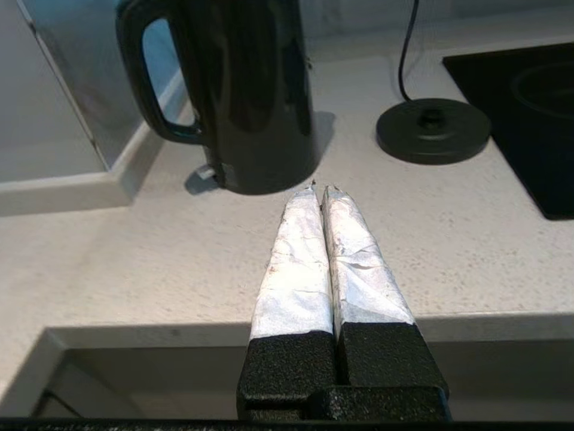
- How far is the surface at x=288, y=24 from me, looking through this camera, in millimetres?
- Approximately 356 mm.
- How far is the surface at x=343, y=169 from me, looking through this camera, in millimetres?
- Approximately 483 mm.
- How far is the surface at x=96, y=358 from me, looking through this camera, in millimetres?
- Approximately 417 mm.
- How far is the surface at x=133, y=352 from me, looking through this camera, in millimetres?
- Approximately 406 mm.
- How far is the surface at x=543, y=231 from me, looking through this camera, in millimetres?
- Approximately 359 mm.
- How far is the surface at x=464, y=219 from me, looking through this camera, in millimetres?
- Approximately 386 mm.
